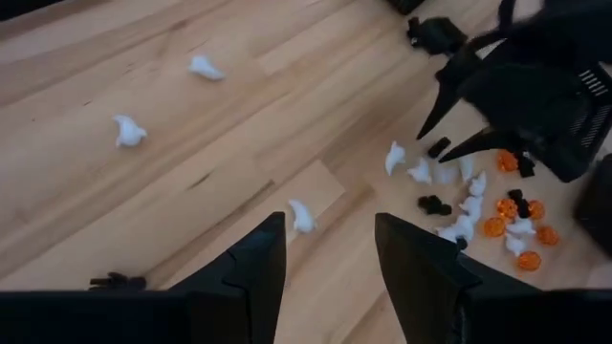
[request] If the orange pumpkin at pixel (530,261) tows the white ghost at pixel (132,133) behind it, which way is the pair heading in the image, right or left?
a: right
b: left
[reply] a: right
[request] If the white ghost were slid straight toward the orange pumpkin, would it move left or right across the image?
a: left
b: right
[reply] b: right
